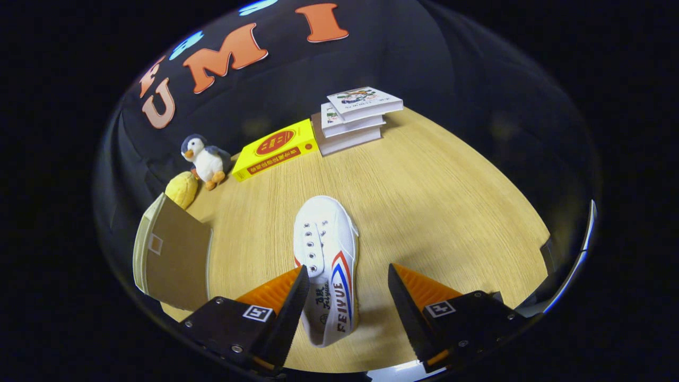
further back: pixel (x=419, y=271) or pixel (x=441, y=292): pixel (x=419, y=271)
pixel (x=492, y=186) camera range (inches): 9.2
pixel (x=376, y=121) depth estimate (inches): 15.7
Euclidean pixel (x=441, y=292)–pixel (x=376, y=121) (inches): 17.0
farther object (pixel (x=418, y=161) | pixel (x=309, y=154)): pixel (x=309, y=154)
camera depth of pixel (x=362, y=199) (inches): 11.8
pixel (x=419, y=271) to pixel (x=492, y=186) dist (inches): 8.8
